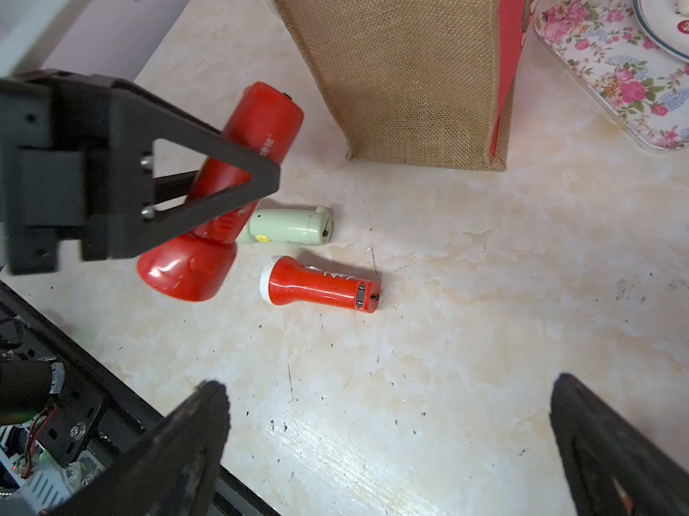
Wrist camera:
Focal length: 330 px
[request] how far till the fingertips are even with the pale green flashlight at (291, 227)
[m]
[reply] 0.25 meters.
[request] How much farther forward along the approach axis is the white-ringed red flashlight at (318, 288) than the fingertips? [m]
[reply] 0.20 meters.
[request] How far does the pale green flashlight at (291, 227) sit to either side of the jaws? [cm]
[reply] Left 11 centimeters.
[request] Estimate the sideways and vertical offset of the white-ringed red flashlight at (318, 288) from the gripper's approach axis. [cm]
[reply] Left 7 centimeters, down 12 centimeters.
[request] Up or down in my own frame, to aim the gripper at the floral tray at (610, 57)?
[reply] Up.
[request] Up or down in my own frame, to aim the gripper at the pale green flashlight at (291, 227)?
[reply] Down.
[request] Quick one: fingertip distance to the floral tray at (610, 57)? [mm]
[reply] 425 millimeters.
